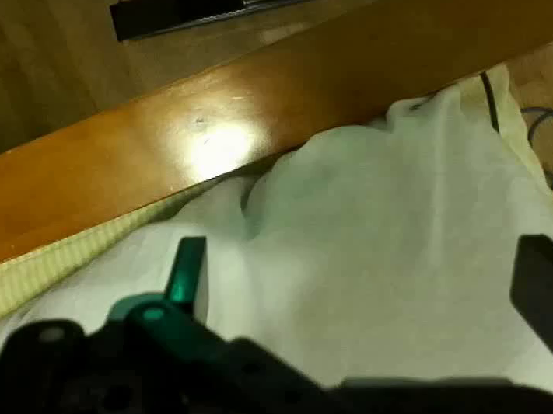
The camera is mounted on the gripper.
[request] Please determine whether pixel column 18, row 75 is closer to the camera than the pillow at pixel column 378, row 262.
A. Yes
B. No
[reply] B
